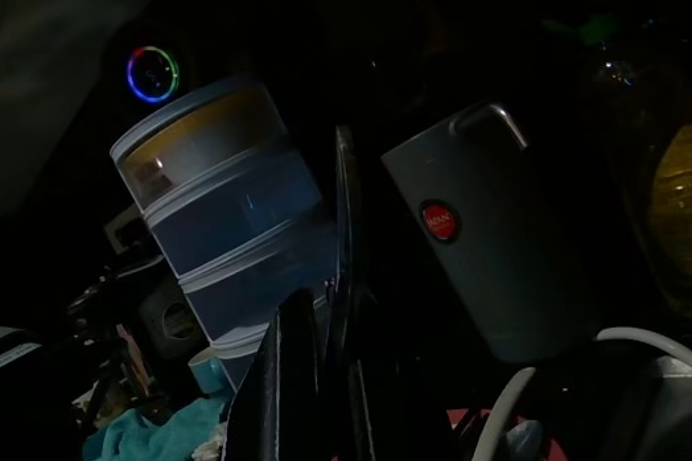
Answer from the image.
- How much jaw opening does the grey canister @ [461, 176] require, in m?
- 0.107 metres
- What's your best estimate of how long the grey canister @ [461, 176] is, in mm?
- 231 millimetres
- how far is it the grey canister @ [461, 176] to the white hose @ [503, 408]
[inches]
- 7.7 inches
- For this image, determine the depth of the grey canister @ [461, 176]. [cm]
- 47.1 centimetres
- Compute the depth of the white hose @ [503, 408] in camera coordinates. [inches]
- 15.7 inches
